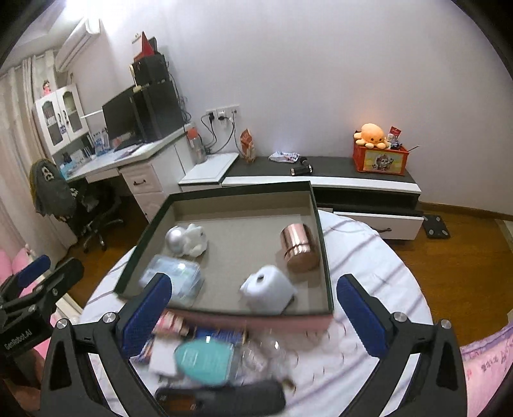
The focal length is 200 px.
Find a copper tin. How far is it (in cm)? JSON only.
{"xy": [298, 247], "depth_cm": 24.6}
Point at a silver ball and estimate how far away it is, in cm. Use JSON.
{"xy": [175, 238], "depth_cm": 29.7}
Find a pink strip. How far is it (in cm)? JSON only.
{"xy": [256, 321], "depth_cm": 18.3}
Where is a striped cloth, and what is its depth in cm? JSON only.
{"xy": [378, 273], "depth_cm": 23.1}
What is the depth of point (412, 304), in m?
0.18
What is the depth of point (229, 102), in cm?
115.2
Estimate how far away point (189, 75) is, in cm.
104.9
